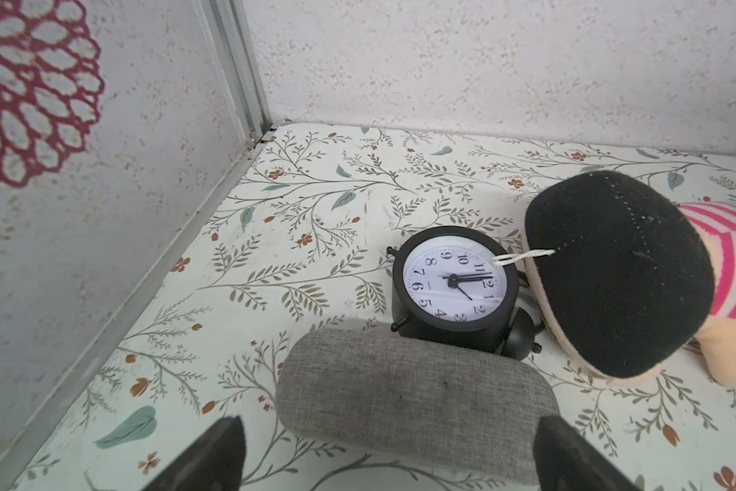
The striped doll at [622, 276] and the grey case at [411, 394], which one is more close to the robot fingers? the grey case
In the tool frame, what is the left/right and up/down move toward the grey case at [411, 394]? right by 0.007 metres, down by 0.066 metres
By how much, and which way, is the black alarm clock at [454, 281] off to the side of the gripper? right by 0.038 metres
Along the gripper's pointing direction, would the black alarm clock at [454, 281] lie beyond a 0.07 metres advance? yes
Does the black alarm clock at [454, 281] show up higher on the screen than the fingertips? yes
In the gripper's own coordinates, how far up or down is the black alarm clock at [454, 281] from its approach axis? down by 0.041 metres
